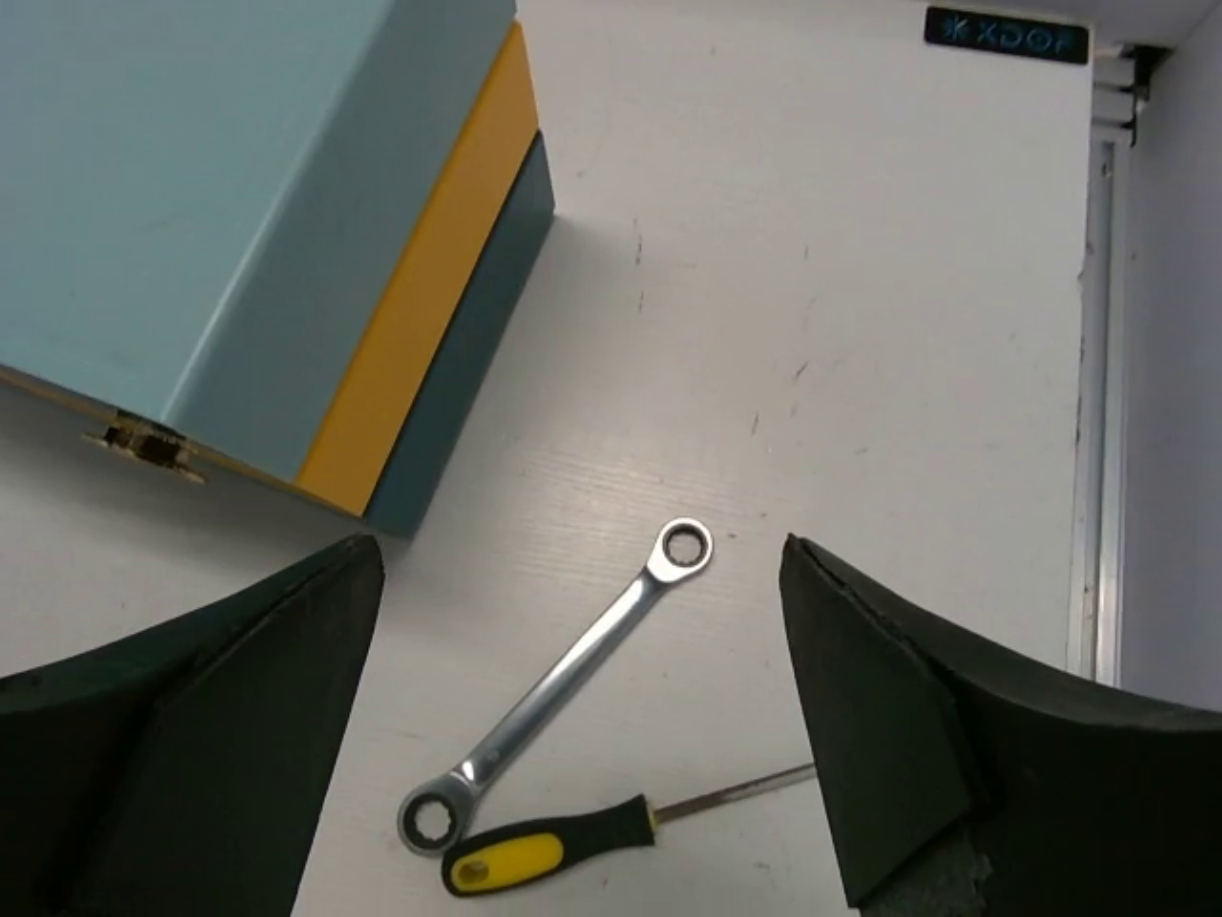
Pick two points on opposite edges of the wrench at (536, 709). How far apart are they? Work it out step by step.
True size ≈ 23.3 cm
Endpoints: (407, 845), (707, 530)
Apparent size = √((707 - 407)² + (845 - 530)²) = 435 px
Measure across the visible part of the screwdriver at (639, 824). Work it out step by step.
True size ≈ 18.1 cm
Endpoints: (441, 874), (784, 788)
Apparent size = √((784 - 441)² + (874 - 788)²) = 354 px
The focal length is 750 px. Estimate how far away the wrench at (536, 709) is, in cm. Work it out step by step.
Distance = focal length · true size / apparent size = 750 · 23.3 / 435 = 40.2 cm
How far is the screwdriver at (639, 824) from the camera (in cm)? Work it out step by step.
Distance = focal length · true size / apparent size = 750 · 18.1 / 354 = 38.3 cm
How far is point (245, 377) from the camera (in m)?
0.239
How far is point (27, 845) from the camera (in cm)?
6.2
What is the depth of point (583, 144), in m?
0.498
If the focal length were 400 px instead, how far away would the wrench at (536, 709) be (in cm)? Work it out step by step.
Distance = focal length · true size / apparent size = 400 · 23.3 / 435 = 21.4 cm
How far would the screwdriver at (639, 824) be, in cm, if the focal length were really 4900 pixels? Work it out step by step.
Distance = focal length · true size / apparent size = 4900 · 18.1 / 354 = 250.5 cm
